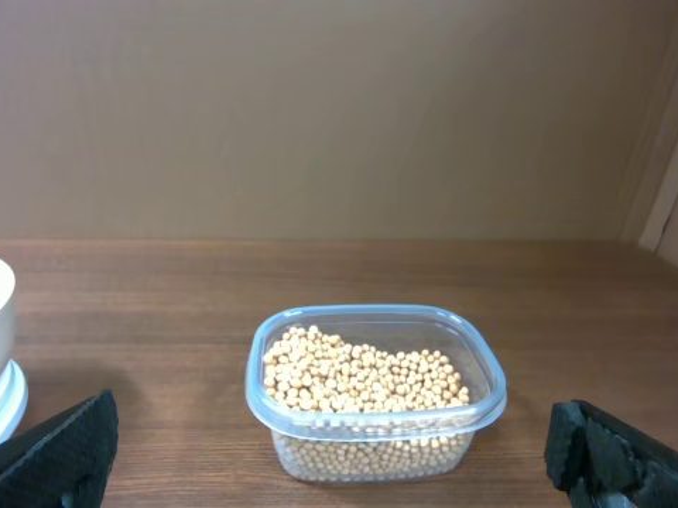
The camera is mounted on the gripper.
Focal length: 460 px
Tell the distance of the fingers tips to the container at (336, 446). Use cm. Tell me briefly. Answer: Approximately 18.5 centimeters.
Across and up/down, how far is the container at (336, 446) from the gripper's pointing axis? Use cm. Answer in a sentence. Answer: Move the gripper 0.2 centimeters to the left and 13.9 centimeters down.
